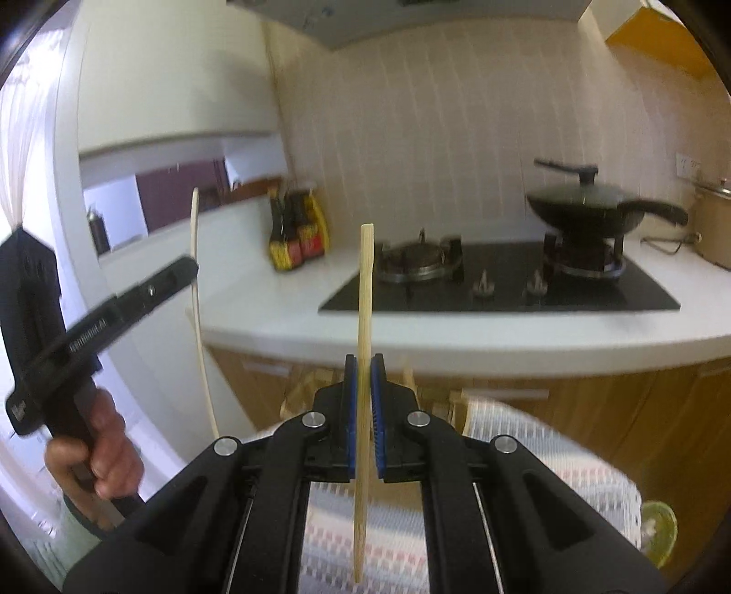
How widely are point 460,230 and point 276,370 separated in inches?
27.46

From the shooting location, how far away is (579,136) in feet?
1.85

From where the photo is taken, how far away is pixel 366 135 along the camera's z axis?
0.84 m

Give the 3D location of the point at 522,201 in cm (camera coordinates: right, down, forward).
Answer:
(49.3, -29.9, 74.4)

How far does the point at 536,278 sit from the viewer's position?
0.42 meters

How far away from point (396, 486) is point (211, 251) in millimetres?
714

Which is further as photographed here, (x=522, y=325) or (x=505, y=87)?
(x=505, y=87)

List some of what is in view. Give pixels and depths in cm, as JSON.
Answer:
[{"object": "stove", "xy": [503, 283], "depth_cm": 49.4}, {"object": "lidded black pan", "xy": [590, 206], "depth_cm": 36.2}]

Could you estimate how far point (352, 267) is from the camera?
2.572ft

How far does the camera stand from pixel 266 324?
552mm

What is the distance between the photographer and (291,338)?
0.48 m

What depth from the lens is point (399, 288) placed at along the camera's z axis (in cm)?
57.6

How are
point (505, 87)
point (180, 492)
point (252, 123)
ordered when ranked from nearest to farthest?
1. point (180, 492)
2. point (505, 87)
3. point (252, 123)

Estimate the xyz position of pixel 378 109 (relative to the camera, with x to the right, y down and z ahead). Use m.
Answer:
(0.047, -0.618, 0.780)

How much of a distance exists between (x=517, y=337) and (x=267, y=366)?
19.48 inches

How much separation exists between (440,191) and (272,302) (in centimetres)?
61.3

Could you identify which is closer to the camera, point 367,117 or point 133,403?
point 133,403

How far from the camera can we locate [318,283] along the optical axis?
72.6 cm
